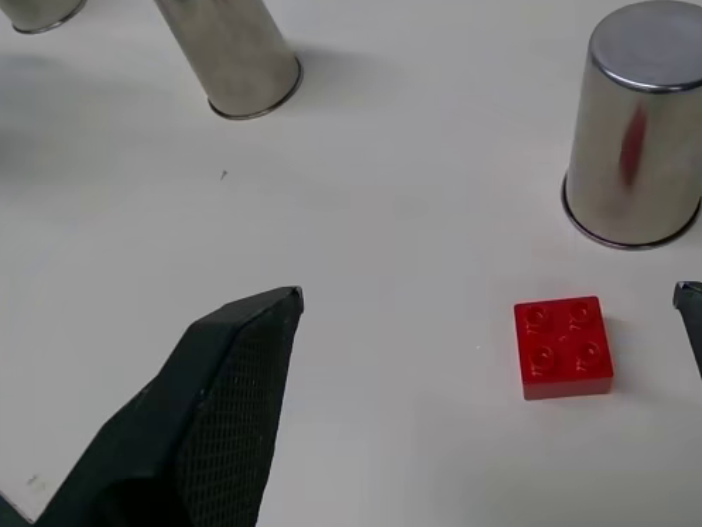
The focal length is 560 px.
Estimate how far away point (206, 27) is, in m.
0.271
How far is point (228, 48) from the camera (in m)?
0.282
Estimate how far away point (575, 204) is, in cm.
23.9
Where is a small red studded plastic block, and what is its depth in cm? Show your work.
Location: (564, 348)
Endpoints: (559, 300), (569, 396)
Size in the image = √((569 - 559)² + (396 - 300)²) = 97 px
Physical size ≈ 3.4 cm
Depth = focal length · physical size / size in the image = 560 · 3.4 / 97 = 19.6 cm
